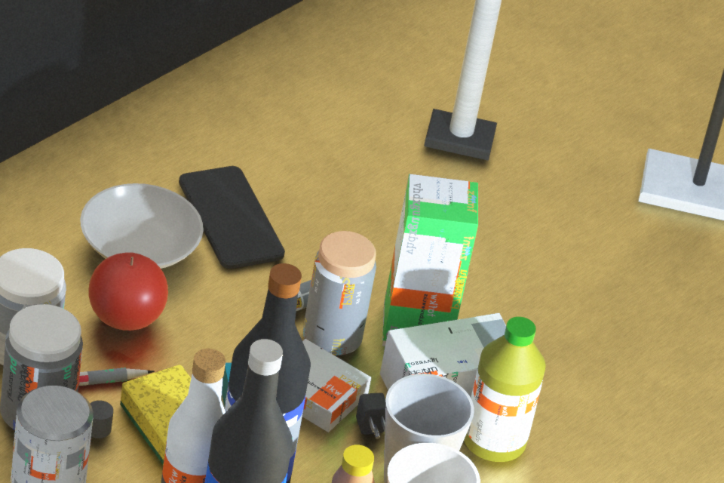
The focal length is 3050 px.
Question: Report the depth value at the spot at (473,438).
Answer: 10.3 ft

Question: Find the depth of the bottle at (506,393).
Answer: 10.1 ft

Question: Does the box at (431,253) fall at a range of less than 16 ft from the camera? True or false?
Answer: true

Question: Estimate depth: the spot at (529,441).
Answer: 10.4 ft

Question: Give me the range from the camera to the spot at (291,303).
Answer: 9.4 ft

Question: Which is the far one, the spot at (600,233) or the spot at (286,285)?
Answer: the spot at (600,233)

